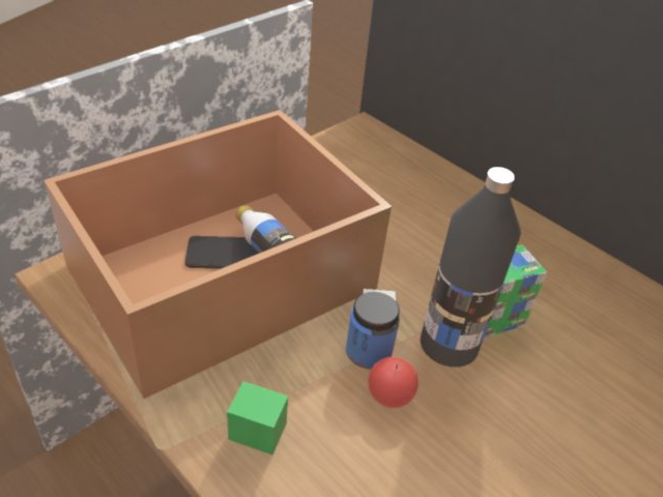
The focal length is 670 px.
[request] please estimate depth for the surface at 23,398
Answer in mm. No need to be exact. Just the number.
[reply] 1758
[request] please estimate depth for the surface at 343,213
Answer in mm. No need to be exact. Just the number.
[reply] 1065
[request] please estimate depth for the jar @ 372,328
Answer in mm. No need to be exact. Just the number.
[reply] 901
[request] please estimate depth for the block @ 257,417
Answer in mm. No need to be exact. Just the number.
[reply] 815
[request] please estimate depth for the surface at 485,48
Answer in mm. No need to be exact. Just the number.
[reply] 1188
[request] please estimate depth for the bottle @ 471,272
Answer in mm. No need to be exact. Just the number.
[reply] 853
